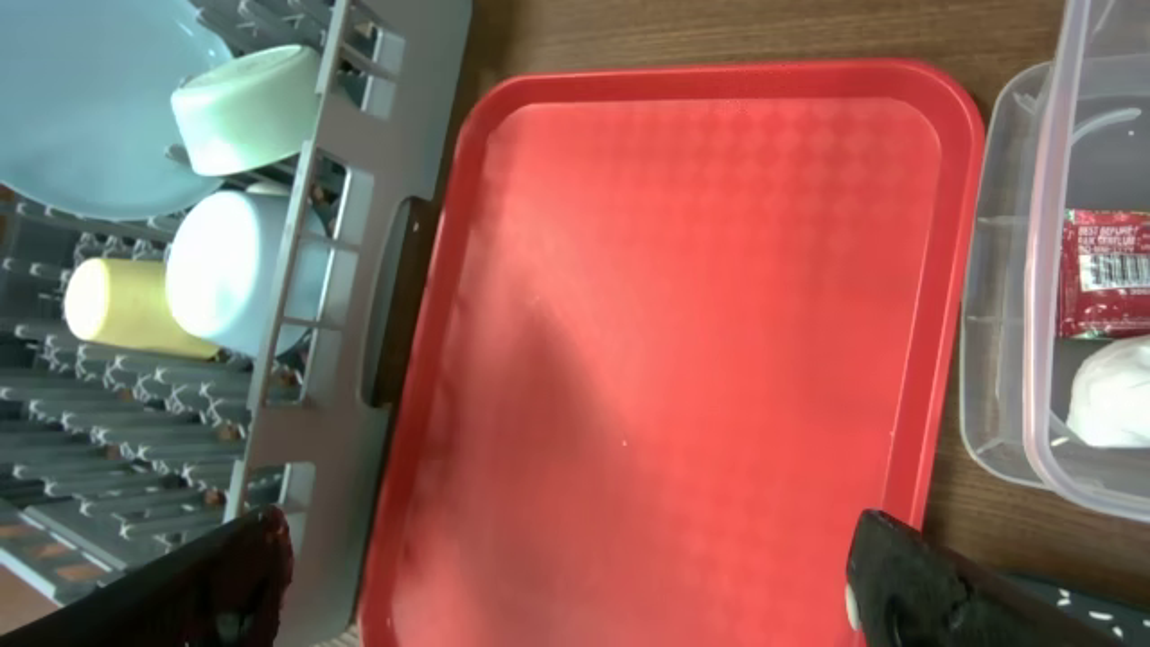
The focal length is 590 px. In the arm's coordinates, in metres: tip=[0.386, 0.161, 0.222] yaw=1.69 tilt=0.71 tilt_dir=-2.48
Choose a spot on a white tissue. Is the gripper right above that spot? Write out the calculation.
White tissue: at (1107, 421)
Going straight down, the gripper lands at: (751, 457)
Gap right in the picture ≈ 0.134 m
Gap up in the picture ≈ 0.019 m
Picture right, in the arm's axes = (cos(yaw), sin(yaw)) = (cos(1.69), sin(1.69)) = (-0.119, 0.993)
Picture up, in the arm's axes = (-sin(yaw), cos(yaw)) = (-0.993, -0.119)
Move = gap right × picture right + gap up × picture up = 0.134 × (-0.119, 0.993) + 0.019 × (-0.993, -0.119) = (-0.035, 0.131) m
Target = tip + move = (0.386, 0.161) + (-0.035, 0.131) = (0.351, 0.292) m
Length of the move = √((-0.035)² + 0.131²) = 0.136 m
Lined up (within 0.02 m)? 0.136 ≥ 0.02, so no
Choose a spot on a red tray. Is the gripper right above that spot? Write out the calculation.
Red tray: at (680, 356)
Going straight down, the gripper lands at: (751, 457)
Gap right in the picture ≈ -0.036 m
Gap up in the picture ≈ 0.054 m
Picture right, in the arm's axes = (cos(yaw), sin(yaw)) = (cos(1.69), sin(1.69)) = (-0.119, 0.993)
Picture up, in the arm's axes = (-sin(yaw), cos(yaw)) = (-0.993, -0.119)
Move = gap right × picture right + gap up × picture up = -0.036 × (-0.119, 0.993) + 0.054 × (-0.993, -0.119) = (-0.049, -0.042) m
Target = tip + move = (0.386, 0.161) + (-0.049, -0.042) = (0.337, 0.119) m
Length of the move = √((-0.049)² + (-0.042)²) = 0.065 m
Lined up (within 0.02 m)? 0.065 ≥ 0.02, so no
